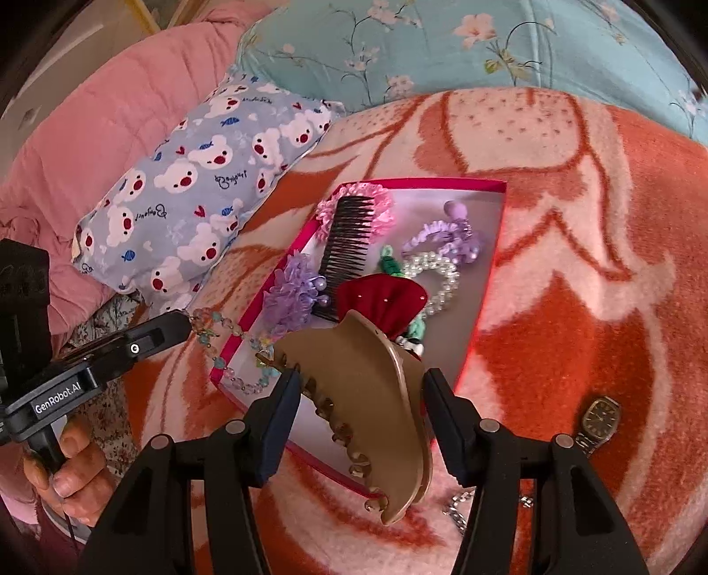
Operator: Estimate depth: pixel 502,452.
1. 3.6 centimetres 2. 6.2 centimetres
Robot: 2
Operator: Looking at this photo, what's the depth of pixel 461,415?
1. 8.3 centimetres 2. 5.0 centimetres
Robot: 1
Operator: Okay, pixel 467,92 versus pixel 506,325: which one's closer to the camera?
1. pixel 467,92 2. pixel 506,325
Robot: 2
